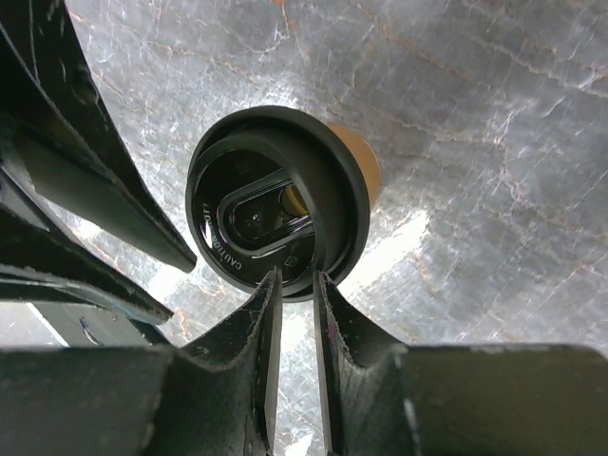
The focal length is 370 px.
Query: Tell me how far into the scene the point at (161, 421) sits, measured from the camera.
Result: ~3.1 cm.
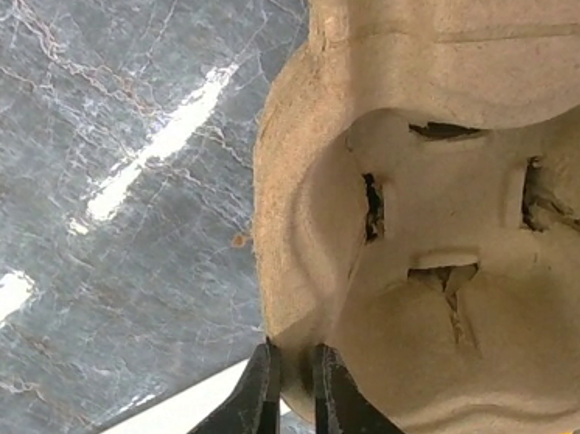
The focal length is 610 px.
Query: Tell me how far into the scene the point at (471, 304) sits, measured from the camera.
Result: ~17.4 cm.
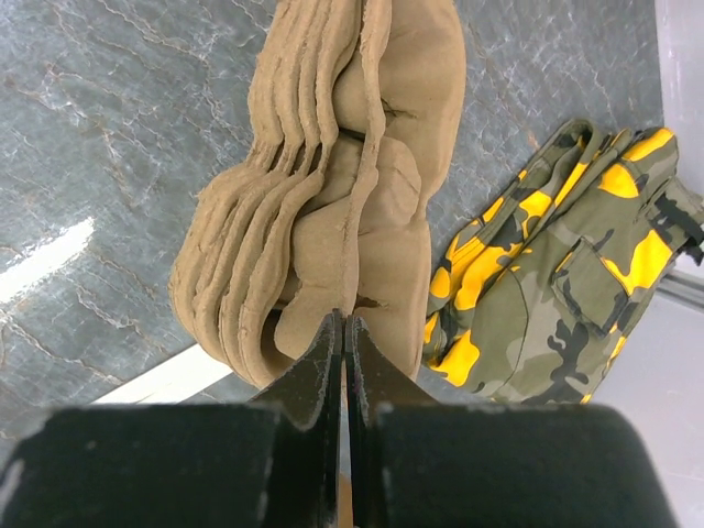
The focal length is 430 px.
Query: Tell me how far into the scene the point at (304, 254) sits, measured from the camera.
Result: ~17.0 cm.
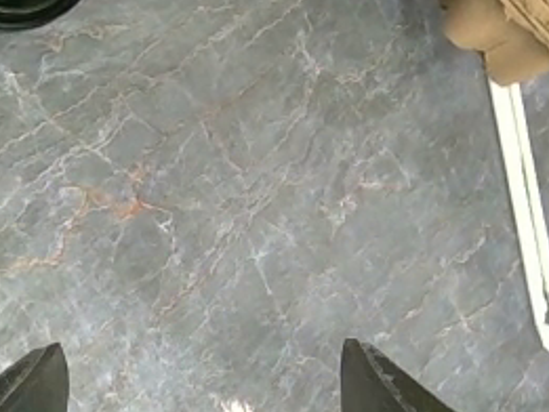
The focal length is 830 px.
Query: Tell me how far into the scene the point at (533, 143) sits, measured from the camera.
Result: ~64.1 cm.
